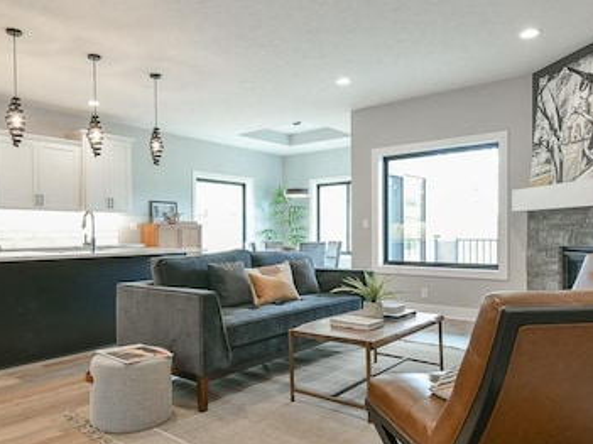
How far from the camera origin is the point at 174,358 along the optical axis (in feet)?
9.75

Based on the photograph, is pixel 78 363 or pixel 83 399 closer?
pixel 83 399

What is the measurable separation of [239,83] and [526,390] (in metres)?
4.73

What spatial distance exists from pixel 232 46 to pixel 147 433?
3326 mm

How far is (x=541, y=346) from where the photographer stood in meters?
1.32

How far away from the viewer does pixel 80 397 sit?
9.87 ft

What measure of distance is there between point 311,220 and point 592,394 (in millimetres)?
8024

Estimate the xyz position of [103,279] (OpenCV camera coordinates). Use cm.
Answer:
(-179, 53, 426)

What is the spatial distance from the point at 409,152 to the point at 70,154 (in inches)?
175

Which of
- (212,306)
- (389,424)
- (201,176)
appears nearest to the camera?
(389,424)

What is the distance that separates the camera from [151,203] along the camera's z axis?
730cm

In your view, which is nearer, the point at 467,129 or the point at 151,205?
the point at 467,129

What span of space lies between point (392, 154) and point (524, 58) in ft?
6.37

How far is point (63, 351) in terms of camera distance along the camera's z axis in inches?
155

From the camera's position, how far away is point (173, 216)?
7087mm

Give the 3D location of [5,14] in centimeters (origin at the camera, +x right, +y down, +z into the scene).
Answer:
(-222, -158, 354)

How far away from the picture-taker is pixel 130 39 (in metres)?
4.12

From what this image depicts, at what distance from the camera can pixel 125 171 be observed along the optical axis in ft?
22.1

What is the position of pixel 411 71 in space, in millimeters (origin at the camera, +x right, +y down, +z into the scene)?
(1190, -1584, 5239)

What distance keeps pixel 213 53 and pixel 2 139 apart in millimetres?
2919

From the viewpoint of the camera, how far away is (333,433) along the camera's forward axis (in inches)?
100

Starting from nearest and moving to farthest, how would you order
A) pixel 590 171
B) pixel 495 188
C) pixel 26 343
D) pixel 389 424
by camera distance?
pixel 389 424, pixel 26 343, pixel 590 171, pixel 495 188

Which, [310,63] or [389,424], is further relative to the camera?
[310,63]
